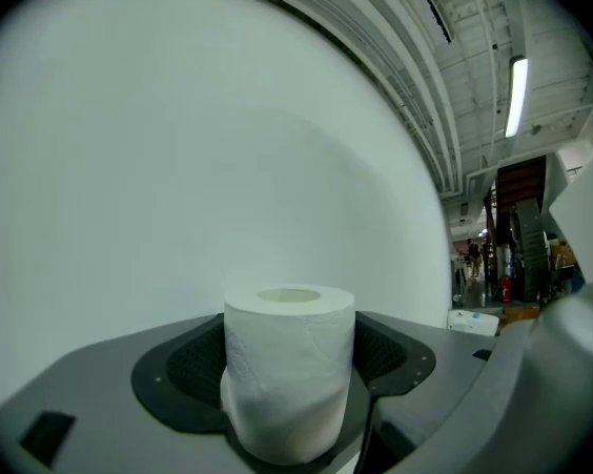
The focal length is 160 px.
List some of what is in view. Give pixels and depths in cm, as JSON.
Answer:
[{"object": "upright toilet paper roll", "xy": [289, 373], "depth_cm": 7.0}]

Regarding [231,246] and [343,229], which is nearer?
[231,246]

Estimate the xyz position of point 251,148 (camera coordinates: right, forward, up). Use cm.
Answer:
(-4.8, 15.7, 9.7)

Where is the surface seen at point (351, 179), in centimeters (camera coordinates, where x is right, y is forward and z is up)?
(10.1, 27.4, 10.5)

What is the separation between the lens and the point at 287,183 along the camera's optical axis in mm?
178

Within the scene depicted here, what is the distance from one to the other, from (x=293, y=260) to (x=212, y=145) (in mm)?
142

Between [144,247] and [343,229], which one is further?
[343,229]

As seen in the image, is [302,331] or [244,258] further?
[244,258]

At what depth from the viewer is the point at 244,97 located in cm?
16.2

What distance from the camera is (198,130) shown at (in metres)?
0.12

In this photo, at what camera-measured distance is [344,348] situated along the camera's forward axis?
8.3 centimetres

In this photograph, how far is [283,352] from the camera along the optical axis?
0.07 metres

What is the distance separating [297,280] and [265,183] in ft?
0.35

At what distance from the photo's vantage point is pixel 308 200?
19.5 cm

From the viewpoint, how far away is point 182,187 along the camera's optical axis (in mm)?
109

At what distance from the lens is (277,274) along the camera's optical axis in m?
0.15

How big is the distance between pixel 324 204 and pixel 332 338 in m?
0.17

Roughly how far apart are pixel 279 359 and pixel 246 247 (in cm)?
9.3
